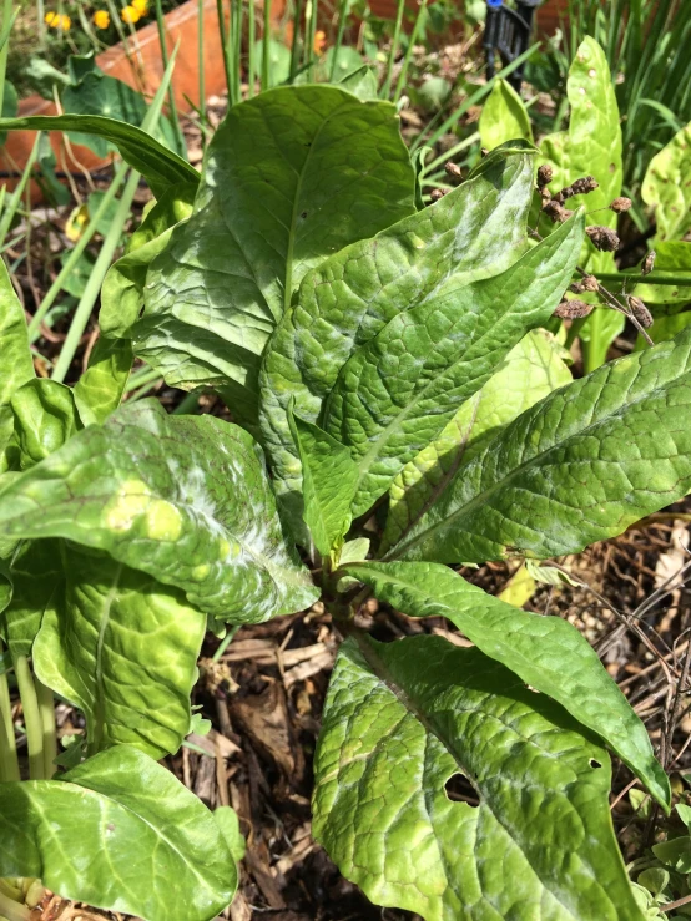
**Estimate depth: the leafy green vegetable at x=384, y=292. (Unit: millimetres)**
533 mm.

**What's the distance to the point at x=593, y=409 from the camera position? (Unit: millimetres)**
553 mm.

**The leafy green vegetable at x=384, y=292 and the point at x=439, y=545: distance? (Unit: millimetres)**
127 mm.

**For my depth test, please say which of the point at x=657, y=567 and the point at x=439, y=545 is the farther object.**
The point at x=657, y=567.

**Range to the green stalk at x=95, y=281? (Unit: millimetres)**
650 mm.

